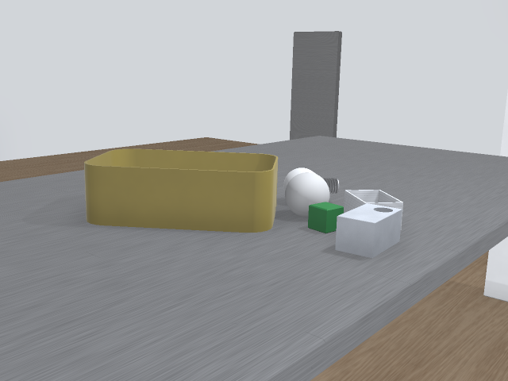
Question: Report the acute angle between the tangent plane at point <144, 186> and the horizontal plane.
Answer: about 90°

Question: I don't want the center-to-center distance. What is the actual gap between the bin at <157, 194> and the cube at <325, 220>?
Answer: about 4.9 cm

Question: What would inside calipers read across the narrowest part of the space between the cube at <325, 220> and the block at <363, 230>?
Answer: about 3.3 cm

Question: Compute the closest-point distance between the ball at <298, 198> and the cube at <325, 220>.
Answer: about 1.5 cm

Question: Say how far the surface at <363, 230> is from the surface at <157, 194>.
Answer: about 27.8 cm

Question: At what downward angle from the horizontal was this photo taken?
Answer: about 12°

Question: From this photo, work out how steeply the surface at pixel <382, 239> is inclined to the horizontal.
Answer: about 90°

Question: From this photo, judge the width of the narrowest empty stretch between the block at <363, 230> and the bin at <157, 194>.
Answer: about 11.2 cm

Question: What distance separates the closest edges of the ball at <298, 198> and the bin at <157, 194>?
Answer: about 1.4 cm

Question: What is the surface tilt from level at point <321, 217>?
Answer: about 90°

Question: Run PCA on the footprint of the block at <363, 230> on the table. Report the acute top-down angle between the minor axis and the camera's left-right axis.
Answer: about 35°

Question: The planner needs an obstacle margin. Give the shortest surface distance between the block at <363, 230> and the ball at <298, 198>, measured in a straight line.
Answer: about 8.0 cm

